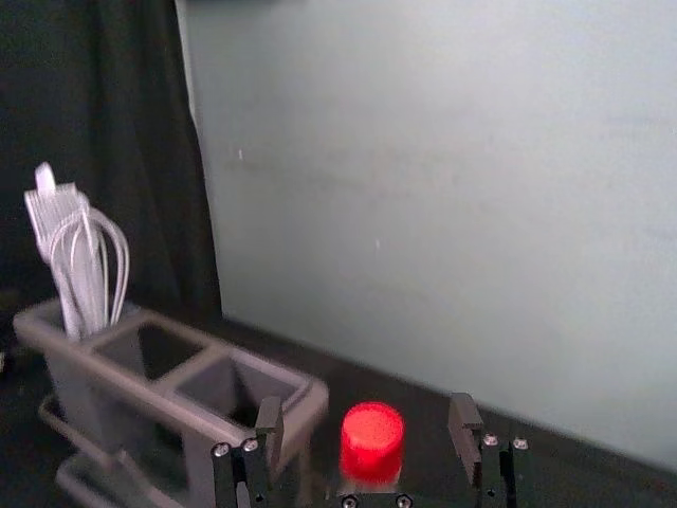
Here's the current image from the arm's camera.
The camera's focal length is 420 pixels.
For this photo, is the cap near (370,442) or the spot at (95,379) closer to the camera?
I'd say the cap near (370,442).
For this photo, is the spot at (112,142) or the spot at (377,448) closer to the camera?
I'd say the spot at (377,448).
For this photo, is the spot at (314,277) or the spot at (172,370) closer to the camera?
I'd say the spot at (172,370).
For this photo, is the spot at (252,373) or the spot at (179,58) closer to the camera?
I'd say the spot at (252,373).
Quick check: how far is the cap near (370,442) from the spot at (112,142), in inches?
It's about 33 inches.
